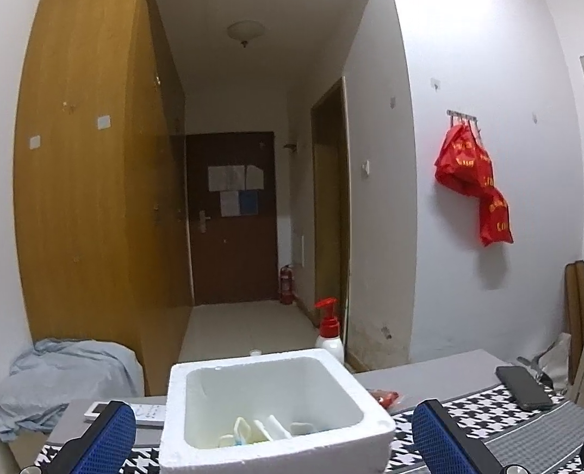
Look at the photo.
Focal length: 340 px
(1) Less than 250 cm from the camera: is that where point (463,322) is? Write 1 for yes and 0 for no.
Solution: 1
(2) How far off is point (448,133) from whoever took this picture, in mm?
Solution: Approx. 1451 mm.
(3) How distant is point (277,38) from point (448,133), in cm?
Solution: Approx. 182.1 cm.
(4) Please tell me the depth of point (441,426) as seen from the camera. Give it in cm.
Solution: Approx. 8.3 cm.
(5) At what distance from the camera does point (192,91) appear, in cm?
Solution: Approx. 366.0 cm.
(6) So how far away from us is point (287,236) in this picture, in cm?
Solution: Approx. 406.1 cm.
